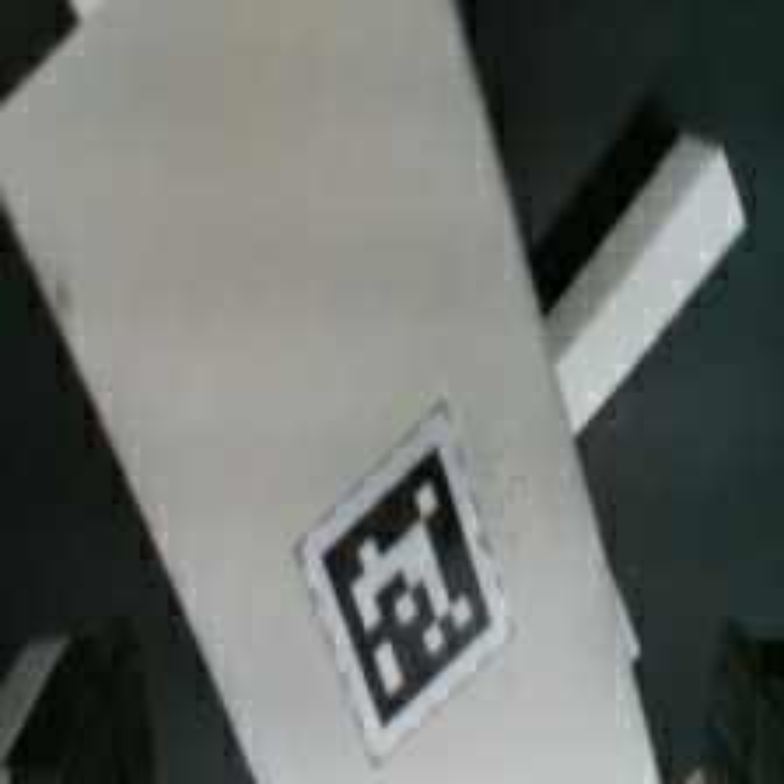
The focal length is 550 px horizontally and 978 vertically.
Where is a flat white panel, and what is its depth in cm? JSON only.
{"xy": [246, 316], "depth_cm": 7.9}
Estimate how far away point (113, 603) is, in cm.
27.2
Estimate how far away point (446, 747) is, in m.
0.093
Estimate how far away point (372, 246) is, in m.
0.078
